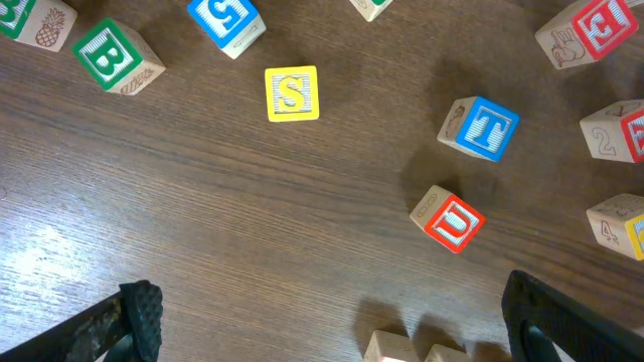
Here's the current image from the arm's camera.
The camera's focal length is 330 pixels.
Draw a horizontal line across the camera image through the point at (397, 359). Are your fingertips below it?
No.
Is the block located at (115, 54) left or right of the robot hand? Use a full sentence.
Compared with the jaws, the block located at (115, 54) is off to the left.
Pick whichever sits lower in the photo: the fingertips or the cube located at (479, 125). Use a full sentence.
The fingertips are lower in the photo.
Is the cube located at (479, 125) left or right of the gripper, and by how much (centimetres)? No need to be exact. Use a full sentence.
The horizontal offset in the image from the tool tip to the cube located at (479, 125) is 9 cm to the right.
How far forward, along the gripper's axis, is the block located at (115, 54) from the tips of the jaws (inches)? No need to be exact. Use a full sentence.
Ignoring sideways offset, the block located at (115, 54) is ahead of the fingertips along the tool axis by 5 in.
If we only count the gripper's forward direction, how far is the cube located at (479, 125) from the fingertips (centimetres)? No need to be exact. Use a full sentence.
Measured along the approach axis, the fingertips are short of the cube located at (479, 125) by 12 cm.
